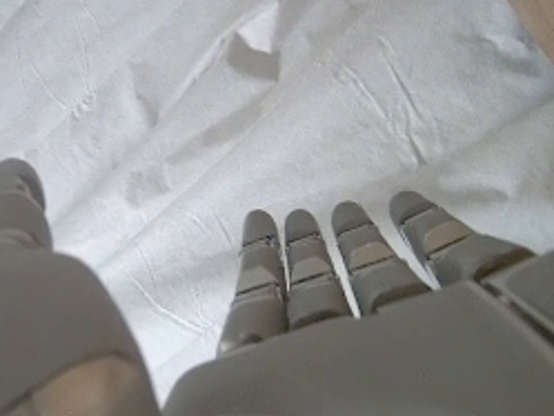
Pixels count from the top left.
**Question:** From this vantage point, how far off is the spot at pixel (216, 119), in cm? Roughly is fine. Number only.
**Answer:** 64

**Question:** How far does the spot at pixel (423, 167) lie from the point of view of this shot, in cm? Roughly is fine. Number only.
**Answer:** 59

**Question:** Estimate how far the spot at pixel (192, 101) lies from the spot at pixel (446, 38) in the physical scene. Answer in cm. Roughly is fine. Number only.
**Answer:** 30

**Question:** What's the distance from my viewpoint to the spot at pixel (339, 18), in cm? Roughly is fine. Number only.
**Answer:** 60

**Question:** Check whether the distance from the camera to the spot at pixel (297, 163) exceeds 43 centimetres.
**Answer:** yes

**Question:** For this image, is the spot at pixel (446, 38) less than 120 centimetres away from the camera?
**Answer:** yes

